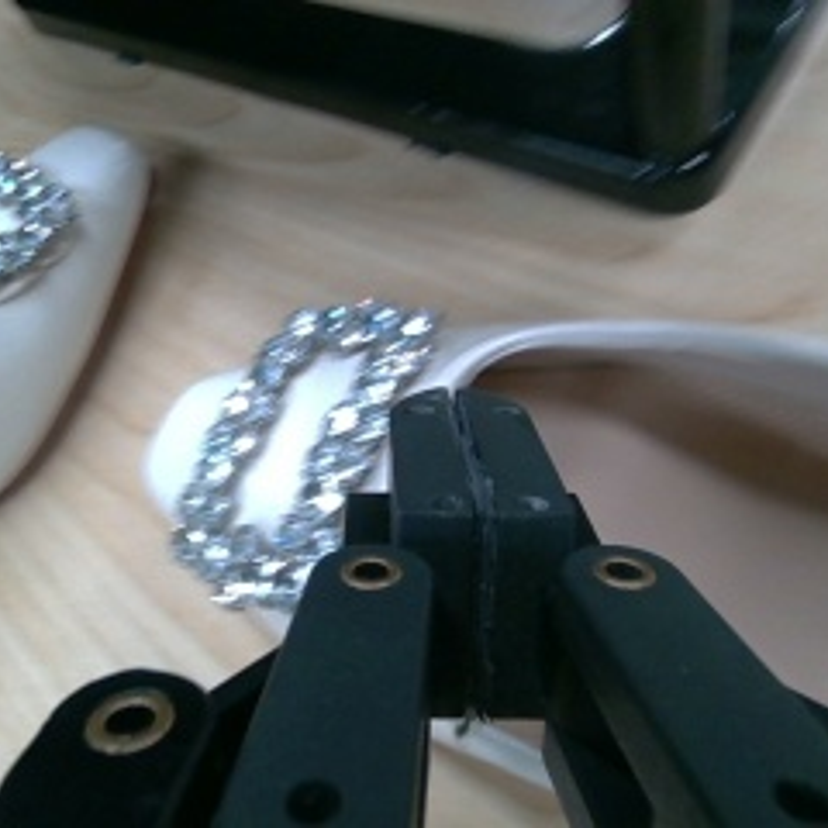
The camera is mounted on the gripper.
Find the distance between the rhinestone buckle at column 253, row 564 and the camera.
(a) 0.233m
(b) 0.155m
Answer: (b)
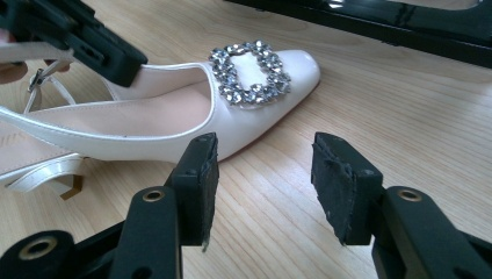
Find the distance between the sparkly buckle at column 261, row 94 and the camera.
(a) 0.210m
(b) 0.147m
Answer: (b)
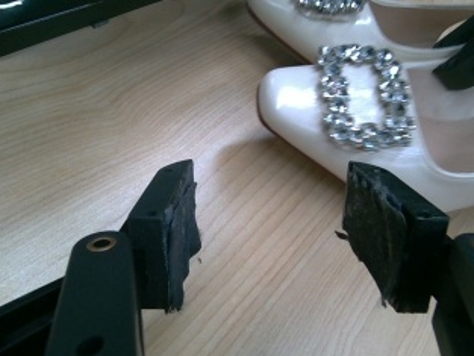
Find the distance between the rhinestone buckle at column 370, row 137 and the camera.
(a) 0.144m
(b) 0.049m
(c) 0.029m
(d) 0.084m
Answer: (a)
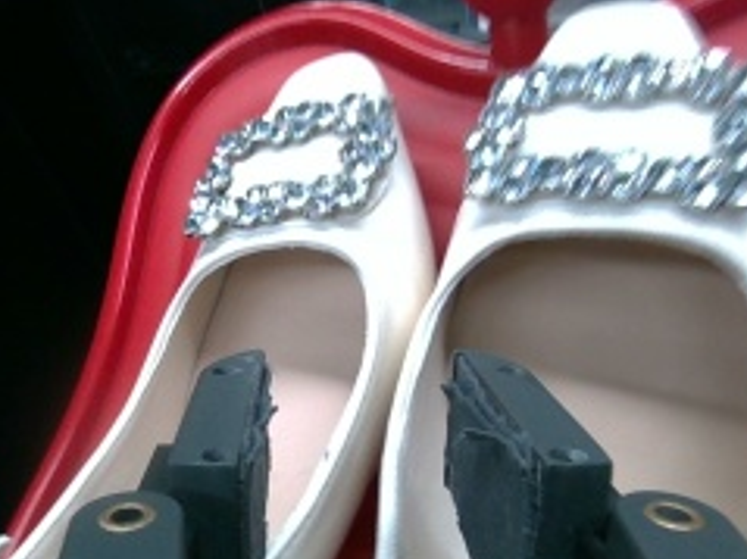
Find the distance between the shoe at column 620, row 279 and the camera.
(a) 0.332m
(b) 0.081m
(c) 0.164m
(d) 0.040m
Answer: (c)
